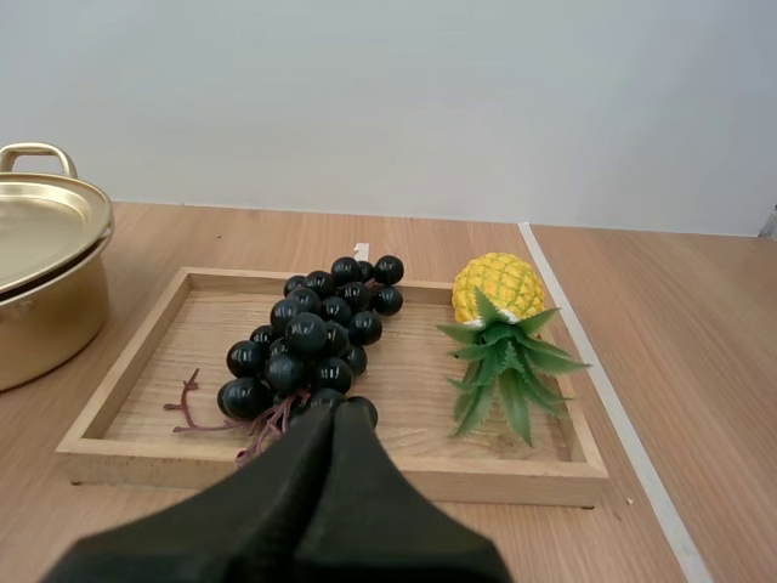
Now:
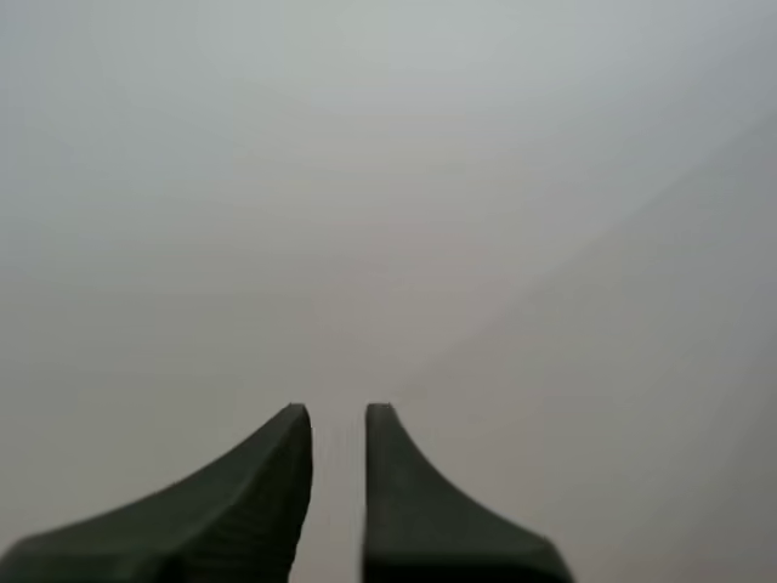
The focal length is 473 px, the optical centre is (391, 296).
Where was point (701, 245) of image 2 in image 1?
out of view
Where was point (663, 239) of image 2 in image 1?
out of view
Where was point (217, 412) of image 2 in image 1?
out of view
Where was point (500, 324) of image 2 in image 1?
out of view
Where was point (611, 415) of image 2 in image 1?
out of view
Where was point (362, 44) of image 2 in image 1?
out of view
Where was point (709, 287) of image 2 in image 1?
out of view
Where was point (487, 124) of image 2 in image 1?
out of view
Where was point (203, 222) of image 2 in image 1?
out of view
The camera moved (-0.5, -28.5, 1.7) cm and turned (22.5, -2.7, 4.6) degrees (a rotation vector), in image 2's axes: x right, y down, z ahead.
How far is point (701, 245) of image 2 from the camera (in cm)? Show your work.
In image 1: out of view, so can't triangulate
Depth by eye ≈ 35.5 cm
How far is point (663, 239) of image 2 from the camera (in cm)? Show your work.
In image 1: out of view, so can't triangulate
Depth by eye ≈ 35.3 cm
